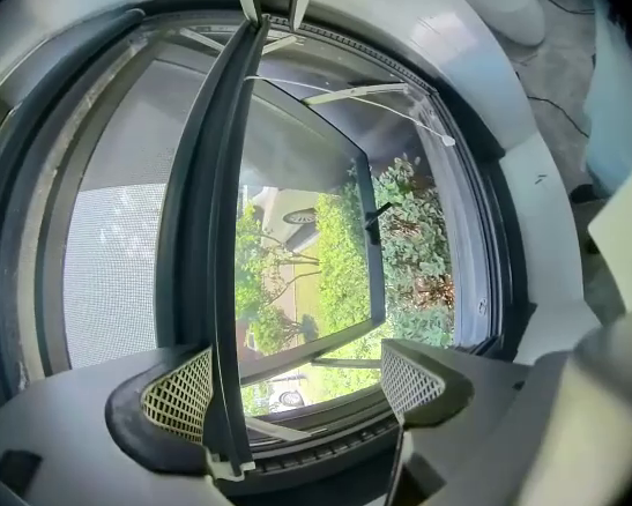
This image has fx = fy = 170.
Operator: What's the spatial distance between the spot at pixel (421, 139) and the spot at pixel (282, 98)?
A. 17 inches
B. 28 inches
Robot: A
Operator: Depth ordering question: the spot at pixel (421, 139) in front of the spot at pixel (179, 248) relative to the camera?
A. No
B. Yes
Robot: A
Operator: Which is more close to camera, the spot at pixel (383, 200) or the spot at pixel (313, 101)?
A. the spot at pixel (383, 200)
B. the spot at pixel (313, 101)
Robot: B
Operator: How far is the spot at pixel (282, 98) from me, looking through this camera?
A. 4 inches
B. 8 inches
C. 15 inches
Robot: C
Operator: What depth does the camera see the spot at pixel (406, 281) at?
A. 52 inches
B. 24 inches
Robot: B
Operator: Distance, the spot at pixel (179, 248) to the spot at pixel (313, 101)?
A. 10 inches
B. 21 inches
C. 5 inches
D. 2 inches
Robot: B
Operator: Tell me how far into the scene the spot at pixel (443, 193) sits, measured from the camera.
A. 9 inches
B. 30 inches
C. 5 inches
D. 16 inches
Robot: D
